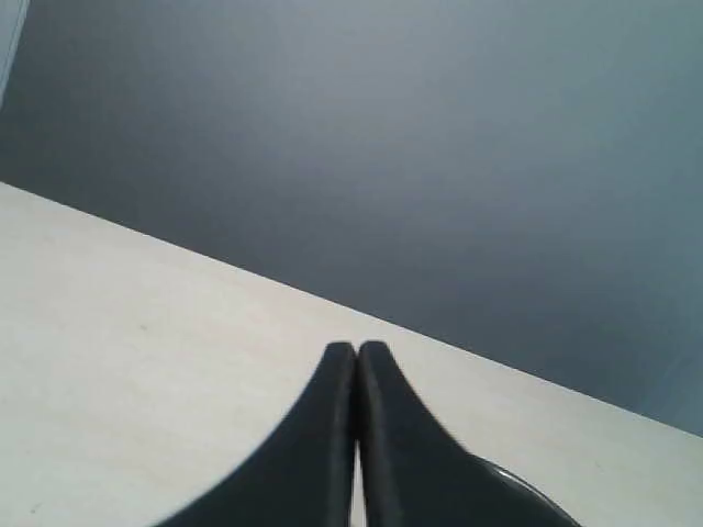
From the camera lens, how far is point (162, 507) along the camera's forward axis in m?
0.333

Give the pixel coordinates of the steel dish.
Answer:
[515, 479]
